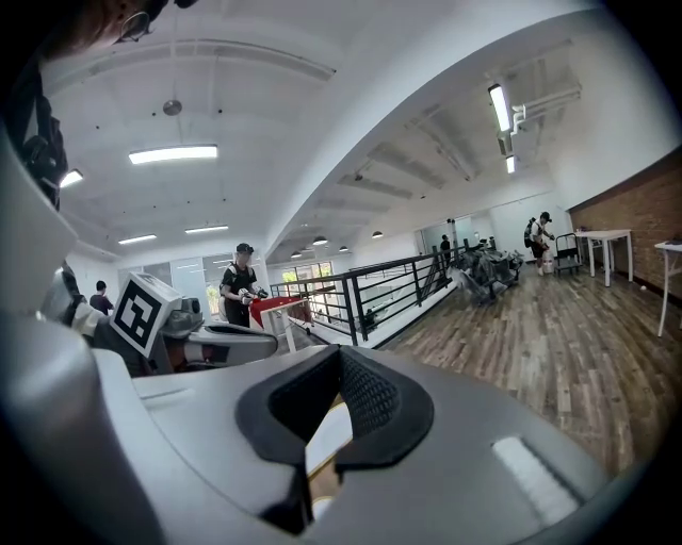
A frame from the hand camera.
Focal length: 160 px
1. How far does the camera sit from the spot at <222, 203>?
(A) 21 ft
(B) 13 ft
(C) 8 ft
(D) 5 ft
B
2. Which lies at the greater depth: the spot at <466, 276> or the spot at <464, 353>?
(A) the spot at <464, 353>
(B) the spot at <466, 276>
B
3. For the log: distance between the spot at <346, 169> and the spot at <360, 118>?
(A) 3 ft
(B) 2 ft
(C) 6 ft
B
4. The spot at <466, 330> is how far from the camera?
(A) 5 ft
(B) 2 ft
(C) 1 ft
A
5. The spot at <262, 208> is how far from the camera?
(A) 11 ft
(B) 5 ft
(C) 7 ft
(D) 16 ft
D
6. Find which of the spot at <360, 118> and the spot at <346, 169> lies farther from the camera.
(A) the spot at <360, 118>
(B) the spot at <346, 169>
B
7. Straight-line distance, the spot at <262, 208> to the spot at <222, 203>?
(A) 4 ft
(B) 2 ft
A
